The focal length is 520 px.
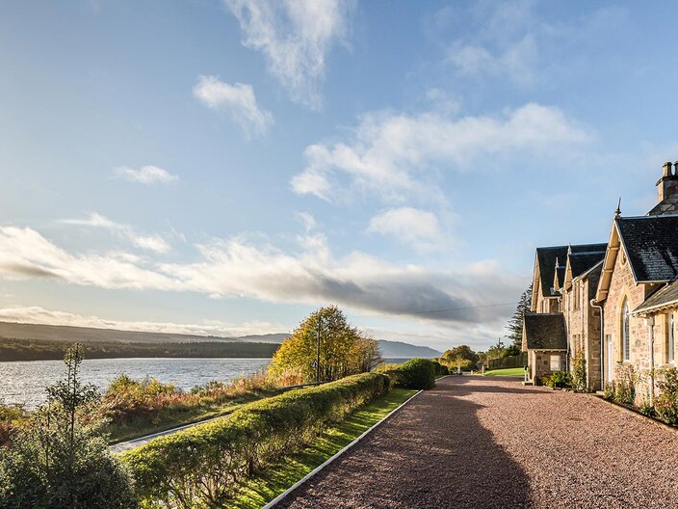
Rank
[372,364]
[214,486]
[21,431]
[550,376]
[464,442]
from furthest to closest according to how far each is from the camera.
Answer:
[372,364] → [550,376] → [464,442] → [214,486] → [21,431]

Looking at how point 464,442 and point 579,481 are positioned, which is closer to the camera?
point 579,481

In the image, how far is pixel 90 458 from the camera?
5377 millimetres

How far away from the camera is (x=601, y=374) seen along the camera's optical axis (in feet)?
77.2

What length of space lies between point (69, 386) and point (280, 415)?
212 inches

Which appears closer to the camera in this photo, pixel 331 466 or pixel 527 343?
pixel 331 466

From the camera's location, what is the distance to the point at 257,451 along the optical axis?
9625 mm

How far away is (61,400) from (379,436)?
8.88m

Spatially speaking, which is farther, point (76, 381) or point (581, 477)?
point (581, 477)

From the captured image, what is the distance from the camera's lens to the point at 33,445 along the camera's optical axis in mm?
5181

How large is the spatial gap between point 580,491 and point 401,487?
285 centimetres

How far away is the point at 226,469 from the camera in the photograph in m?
8.32

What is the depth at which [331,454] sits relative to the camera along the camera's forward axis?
36.5ft

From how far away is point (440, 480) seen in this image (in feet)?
28.9

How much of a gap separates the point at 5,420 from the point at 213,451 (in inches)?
449

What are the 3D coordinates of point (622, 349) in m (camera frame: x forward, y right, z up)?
(20.64, 11.35, -3.80)

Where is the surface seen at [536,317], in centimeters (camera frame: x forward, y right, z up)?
(3330, 1277, -408)

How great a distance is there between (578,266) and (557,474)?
23.8 metres

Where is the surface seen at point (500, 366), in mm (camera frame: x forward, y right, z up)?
(52096, 16277, -11331)

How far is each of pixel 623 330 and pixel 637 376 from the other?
9.40 ft

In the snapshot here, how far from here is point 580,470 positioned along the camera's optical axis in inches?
372

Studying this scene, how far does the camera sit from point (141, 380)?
29.5m

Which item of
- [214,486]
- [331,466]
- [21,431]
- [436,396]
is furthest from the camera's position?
[436,396]
